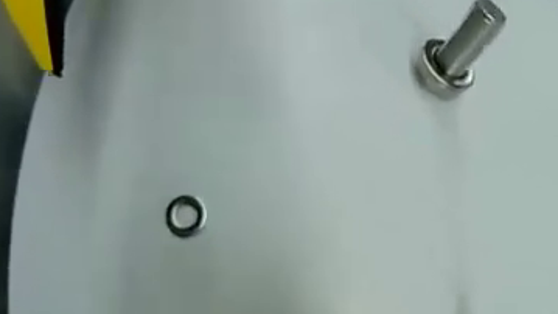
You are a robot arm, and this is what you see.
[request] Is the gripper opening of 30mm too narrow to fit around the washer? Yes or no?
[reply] No.
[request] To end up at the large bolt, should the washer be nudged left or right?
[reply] Right.
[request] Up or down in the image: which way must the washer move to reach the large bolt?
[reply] Up.
